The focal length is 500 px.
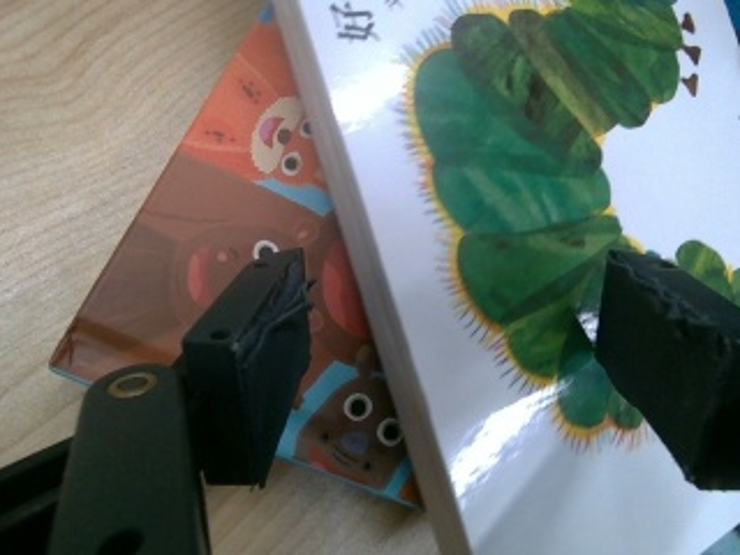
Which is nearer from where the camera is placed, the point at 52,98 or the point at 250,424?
the point at 250,424

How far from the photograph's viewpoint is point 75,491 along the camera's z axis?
51mm

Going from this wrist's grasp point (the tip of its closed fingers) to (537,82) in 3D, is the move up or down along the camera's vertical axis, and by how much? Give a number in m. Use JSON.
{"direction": "up", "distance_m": 0.045}

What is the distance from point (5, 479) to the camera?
0.201 ft

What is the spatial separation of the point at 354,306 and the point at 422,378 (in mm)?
26

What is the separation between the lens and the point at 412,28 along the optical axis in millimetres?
88

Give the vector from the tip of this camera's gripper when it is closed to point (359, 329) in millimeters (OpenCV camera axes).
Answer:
(-20, 10, 1)

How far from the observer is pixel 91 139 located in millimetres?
118

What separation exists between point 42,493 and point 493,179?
3.19 inches

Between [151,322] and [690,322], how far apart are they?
92 millimetres

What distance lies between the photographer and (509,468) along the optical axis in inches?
3.45

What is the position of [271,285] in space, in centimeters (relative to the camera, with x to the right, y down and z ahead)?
(-1.5, 0.1, 8.0)

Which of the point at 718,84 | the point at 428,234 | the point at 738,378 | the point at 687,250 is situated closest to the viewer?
the point at 738,378

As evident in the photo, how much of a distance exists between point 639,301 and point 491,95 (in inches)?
1.78

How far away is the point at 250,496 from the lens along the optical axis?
0.120 meters

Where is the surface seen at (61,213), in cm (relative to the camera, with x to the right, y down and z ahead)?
(-6.7, -1.4, 11.4)

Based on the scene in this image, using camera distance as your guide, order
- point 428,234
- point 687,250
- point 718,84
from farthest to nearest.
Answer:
point 718,84 → point 687,250 → point 428,234

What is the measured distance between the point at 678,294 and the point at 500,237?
31mm

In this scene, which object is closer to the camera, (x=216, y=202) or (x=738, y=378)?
(x=738, y=378)

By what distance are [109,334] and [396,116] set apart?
6.6 centimetres

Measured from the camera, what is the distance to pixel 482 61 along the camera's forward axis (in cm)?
9.2

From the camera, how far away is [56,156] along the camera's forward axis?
11.5 centimetres

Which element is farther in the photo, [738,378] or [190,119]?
[190,119]

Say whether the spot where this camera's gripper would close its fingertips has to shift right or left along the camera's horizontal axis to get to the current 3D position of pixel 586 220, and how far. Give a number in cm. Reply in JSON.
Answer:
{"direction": "right", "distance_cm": 3.0}

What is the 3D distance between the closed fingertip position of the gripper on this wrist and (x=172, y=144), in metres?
0.074

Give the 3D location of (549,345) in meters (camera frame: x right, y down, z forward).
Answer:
(0.033, 0.013, 0.091)

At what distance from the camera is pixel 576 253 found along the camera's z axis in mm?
100
